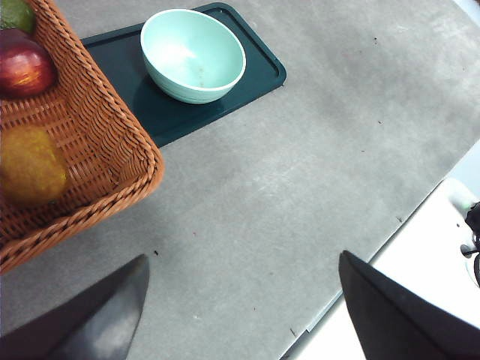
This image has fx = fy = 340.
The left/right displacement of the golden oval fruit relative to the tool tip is 175 mm to the left.
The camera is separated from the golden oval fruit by 276 mm.
